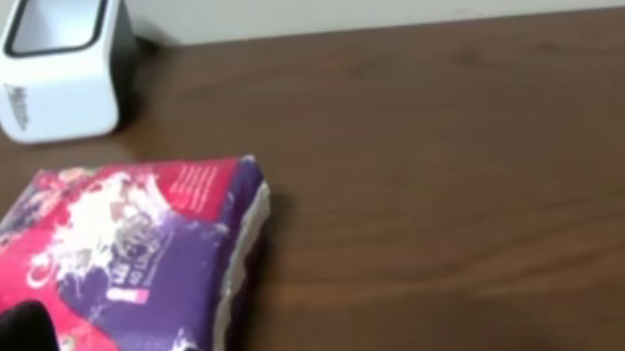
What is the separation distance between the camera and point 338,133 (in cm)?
45.7

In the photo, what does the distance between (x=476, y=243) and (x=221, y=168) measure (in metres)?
0.14

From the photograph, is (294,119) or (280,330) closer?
(280,330)

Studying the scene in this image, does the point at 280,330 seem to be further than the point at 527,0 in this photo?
No

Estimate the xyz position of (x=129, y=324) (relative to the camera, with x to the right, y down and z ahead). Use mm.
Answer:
(-70, 57, 261)

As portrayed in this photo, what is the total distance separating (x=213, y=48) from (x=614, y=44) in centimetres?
36.1

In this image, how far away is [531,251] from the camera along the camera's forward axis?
13.21 inches

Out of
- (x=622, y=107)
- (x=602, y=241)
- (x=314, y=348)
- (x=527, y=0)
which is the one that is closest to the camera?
(x=314, y=348)

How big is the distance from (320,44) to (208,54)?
106 mm

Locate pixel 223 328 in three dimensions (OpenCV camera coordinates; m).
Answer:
(-0.037, 0.064, 0.281)

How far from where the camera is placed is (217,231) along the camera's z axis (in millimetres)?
300

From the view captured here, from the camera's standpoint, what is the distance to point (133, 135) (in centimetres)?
49.3

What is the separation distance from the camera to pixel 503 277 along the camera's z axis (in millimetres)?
323

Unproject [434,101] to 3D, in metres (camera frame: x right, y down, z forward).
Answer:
(0.093, -0.056, 0.475)

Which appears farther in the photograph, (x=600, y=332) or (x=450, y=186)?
(x=450, y=186)

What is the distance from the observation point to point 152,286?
0.27m

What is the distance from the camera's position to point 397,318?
31.2 cm

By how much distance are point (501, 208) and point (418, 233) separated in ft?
0.17

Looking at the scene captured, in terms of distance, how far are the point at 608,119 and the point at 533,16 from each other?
0.19m

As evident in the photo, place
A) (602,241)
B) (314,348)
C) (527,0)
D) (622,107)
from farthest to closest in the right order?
(527,0)
(622,107)
(602,241)
(314,348)

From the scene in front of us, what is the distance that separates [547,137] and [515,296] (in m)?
0.15

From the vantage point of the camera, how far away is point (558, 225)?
1.141ft

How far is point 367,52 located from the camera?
55.9cm
